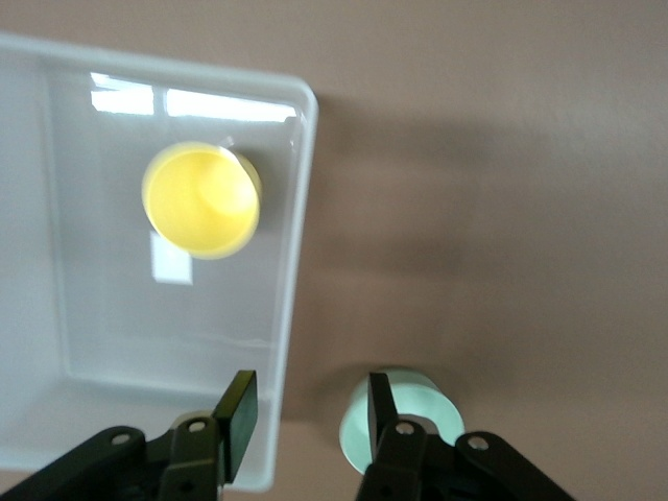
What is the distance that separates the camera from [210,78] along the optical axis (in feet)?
1.064

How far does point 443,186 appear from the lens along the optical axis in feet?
1.182

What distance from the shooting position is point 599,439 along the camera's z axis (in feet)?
1.473

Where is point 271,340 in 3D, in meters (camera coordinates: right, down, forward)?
(-0.065, 0.085, 0.403)

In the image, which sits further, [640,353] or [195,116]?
[640,353]

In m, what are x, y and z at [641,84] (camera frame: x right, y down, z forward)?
(0.256, -0.144, 0.338)

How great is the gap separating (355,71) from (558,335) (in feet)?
1.060

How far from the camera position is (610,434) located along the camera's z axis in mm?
447

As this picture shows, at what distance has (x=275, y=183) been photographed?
357 mm

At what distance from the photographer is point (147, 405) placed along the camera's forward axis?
1.284 ft

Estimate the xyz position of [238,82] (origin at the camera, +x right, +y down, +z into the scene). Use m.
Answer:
(-0.079, -0.138, 0.324)

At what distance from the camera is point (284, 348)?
0.324 m

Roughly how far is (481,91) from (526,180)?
0.289 ft

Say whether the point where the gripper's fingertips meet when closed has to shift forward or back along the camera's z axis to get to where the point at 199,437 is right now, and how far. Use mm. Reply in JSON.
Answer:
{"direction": "back", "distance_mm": 54}

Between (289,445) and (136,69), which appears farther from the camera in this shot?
(289,445)

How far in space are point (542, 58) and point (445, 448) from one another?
1.099 feet

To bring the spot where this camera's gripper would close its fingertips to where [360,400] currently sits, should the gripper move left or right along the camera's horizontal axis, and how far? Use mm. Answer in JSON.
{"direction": "right", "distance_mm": 32}

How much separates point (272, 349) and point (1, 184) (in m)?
0.277

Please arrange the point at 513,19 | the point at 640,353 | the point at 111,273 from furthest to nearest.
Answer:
1. the point at 640,353
2. the point at 111,273
3. the point at 513,19

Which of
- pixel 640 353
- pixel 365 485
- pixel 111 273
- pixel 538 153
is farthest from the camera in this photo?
pixel 640 353

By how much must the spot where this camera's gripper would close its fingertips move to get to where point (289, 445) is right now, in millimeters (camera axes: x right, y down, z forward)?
(-42, 147, 278)

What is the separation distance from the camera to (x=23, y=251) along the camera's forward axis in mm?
361

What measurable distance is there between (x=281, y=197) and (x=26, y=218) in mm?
227

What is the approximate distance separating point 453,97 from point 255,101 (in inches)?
6.53

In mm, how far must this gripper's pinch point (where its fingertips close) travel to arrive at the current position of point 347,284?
226

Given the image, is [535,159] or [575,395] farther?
[575,395]

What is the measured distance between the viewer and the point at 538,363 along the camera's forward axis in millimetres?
418
